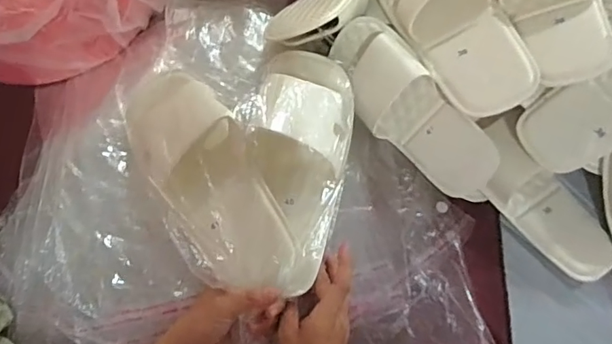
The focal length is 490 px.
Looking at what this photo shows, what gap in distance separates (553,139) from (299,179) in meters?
0.262

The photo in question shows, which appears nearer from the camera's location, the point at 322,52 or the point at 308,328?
the point at 308,328

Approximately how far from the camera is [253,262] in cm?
47.8

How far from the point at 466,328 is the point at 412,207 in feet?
0.443

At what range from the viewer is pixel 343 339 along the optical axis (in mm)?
495

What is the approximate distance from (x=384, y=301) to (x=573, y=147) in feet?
0.808

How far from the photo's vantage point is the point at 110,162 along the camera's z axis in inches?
20.88

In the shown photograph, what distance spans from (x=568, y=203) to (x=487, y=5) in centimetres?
23.3

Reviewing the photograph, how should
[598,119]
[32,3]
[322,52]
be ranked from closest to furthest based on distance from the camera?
1. [32,3]
2. [598,119]
3. [322,52]

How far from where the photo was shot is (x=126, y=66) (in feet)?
1.928

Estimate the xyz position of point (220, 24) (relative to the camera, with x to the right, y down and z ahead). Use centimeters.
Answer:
(-11.0, -18.9, 62.1)

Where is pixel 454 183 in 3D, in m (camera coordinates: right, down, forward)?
(0.164, 0.012, 0.576)

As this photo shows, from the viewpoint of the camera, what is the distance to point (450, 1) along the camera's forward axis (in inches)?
23.03

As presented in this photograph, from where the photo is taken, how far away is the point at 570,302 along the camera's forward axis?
54.4 centimetres

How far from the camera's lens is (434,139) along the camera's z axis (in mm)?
580

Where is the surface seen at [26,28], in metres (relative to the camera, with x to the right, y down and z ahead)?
(-0.288, -0.147, 0.477)

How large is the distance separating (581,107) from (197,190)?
39.4 cm

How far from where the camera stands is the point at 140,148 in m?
0.521

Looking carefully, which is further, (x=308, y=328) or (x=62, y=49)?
(x=62, y=49)

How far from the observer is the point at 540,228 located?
559 millimetres

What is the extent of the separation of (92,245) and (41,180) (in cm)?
10.2

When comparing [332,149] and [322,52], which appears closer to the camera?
[332,149]

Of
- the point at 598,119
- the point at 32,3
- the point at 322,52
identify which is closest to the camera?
the point at 32,3
